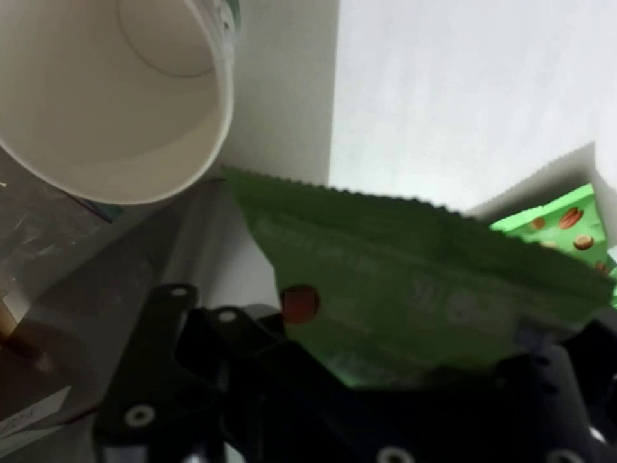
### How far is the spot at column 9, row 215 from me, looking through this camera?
30.7 centimetres

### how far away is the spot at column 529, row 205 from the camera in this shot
31.0 centimetres

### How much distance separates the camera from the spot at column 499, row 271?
10.5 centimetres

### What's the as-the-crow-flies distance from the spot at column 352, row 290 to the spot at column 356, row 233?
1.4 centimetres

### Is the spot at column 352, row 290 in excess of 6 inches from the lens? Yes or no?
No

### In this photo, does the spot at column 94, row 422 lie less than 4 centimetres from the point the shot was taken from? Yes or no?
No

